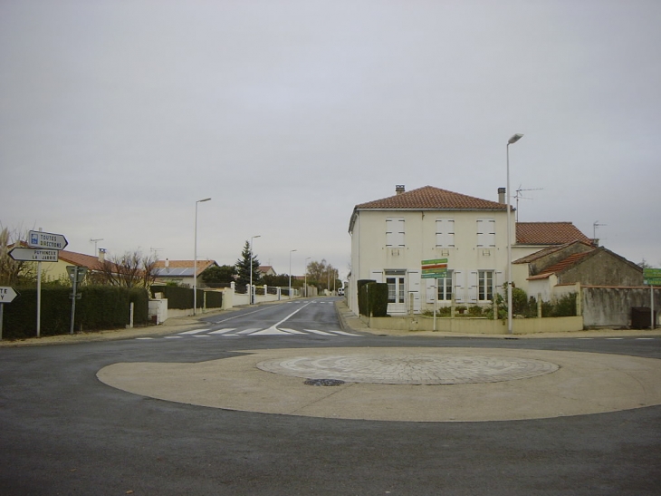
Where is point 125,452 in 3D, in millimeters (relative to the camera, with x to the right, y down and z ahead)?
(-2062, 2048, 5750)

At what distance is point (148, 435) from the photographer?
642cm

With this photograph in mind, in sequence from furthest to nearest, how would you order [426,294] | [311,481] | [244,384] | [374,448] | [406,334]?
[426,294] > [406,334] > [244,384] > [374,448] > [311,481]

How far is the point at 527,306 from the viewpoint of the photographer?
1200 inches

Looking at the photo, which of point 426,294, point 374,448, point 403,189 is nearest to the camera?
point 374,448

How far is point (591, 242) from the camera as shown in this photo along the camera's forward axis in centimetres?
4244

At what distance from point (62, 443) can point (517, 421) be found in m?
5.34

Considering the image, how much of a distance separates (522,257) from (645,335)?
1458 cm

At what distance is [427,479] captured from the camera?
497cm

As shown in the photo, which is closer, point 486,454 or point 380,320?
point 486,454

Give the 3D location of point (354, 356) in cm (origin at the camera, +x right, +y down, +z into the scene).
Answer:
(59, 269, 1418)

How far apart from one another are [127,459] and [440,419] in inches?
152

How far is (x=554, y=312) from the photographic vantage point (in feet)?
87.7

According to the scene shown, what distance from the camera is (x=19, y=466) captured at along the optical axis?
524 centimetres

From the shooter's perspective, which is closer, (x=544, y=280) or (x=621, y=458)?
(x=621, y=458)

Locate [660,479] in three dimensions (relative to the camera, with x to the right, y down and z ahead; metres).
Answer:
(2.85, 1.99, 4.93)

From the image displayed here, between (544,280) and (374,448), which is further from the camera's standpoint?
(544,280)

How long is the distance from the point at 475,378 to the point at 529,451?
4.57 meters

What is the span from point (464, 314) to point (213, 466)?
25200 millimetres

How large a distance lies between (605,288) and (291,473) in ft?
79.9

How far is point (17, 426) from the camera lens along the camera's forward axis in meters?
6.83

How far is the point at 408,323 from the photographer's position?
1048 inches

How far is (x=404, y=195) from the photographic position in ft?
132
